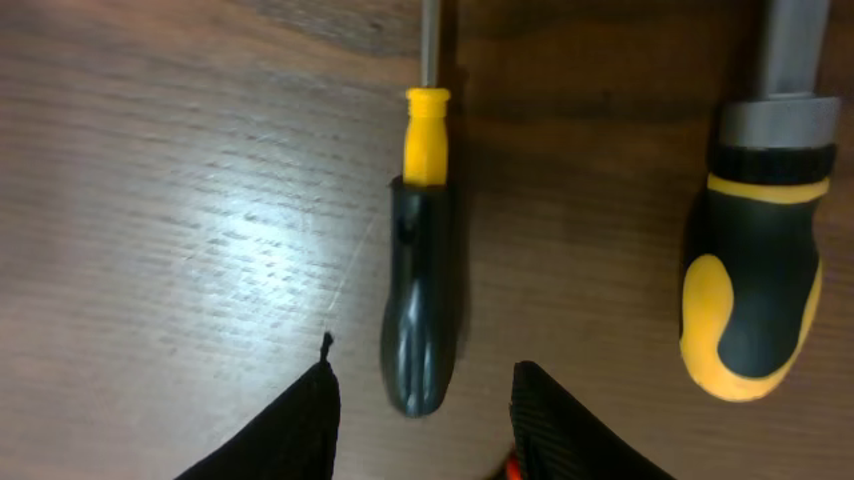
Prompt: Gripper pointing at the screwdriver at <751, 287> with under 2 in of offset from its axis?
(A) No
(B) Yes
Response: (A) No

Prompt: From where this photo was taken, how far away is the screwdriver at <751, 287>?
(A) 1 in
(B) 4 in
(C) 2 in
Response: (B) 4 in

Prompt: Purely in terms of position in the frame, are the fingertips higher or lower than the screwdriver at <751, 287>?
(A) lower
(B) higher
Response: (A) lower

